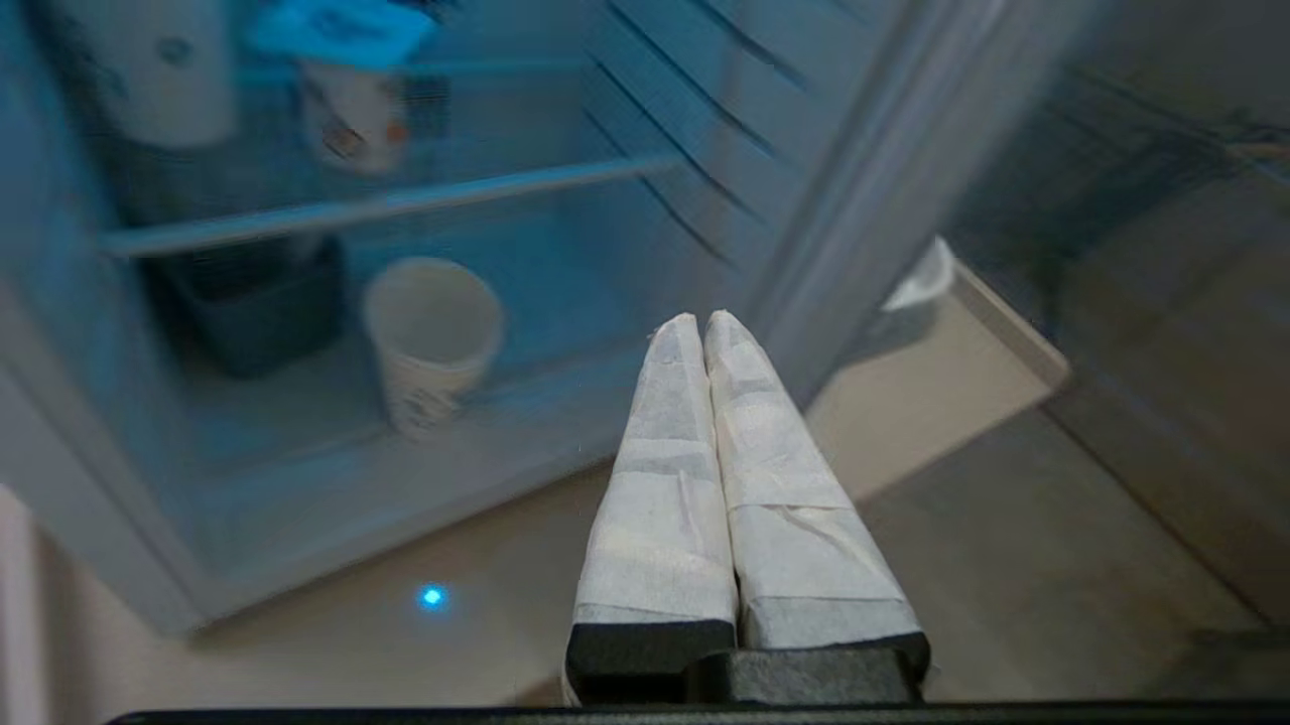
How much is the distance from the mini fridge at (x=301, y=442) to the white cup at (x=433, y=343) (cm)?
About 11.1 centimeters apart.
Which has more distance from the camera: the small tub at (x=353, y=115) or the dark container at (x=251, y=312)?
The dark container.
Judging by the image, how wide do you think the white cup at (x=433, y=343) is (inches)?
My estimate is 2.7 inches.
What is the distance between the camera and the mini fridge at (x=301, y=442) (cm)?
The mini fridge at (x=301, y=442) sits about 39.4 centimeters away.
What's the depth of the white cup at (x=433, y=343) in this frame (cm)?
I'd estimate 36.5 centimeters.
